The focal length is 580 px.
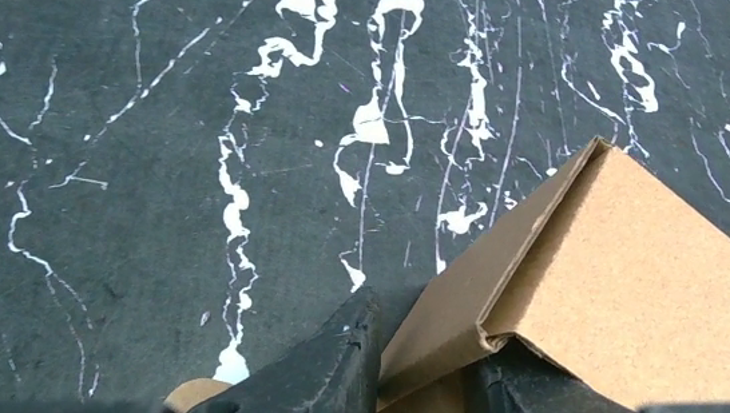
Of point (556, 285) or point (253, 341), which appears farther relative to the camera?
point (253, 341)

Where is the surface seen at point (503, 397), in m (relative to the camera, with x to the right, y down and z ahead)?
(0.020, 0.027, 0.080)

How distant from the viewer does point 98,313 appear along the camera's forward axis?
157 mm

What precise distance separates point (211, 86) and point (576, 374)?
161 millimetres

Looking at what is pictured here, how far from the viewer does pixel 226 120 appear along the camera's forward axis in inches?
7.88

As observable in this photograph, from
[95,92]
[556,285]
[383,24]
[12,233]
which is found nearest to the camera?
[556,285]

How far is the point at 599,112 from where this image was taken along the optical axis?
0.265 metres

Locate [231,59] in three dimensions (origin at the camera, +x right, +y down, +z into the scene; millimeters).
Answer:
(-46, -52, 214)

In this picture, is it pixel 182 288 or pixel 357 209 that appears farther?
pixel 357 209

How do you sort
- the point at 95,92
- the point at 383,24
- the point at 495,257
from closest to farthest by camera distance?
the point at 495,257 → the point at 95,92 → the point at 383,24

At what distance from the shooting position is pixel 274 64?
21.9 cm

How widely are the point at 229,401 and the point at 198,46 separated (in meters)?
0.160

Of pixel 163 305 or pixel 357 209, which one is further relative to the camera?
pixel 357 209

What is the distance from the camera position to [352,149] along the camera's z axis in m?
0.210

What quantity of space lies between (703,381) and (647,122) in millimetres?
212

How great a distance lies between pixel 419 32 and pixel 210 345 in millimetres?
160

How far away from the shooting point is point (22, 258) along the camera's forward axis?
0.159 metres

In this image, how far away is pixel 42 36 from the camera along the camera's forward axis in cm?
19.5

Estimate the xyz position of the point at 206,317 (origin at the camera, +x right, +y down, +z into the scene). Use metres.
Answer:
(-0.044, 0.031, 0.165)

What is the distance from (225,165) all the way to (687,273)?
14.0 cm

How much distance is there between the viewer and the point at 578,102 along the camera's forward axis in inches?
10.40

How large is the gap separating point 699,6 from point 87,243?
0.370m

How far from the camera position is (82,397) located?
146 mm
